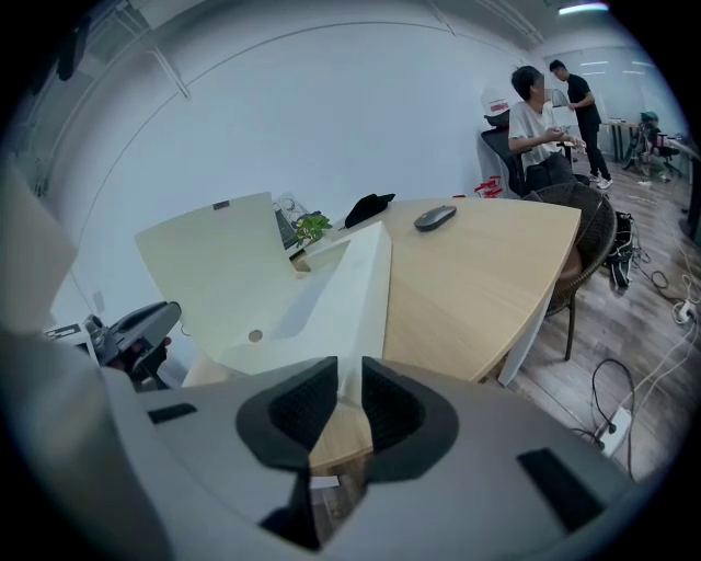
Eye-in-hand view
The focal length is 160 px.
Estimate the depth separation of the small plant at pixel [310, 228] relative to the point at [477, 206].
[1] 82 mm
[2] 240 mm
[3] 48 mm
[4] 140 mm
4
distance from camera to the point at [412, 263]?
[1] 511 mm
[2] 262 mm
2
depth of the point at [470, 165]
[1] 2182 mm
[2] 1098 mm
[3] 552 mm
2
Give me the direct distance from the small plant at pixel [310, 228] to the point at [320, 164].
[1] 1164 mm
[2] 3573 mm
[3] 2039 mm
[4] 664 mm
4
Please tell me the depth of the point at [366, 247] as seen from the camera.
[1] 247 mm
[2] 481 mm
1
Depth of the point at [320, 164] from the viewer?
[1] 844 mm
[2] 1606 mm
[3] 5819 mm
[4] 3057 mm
1
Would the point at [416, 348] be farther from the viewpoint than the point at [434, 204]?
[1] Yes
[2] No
2
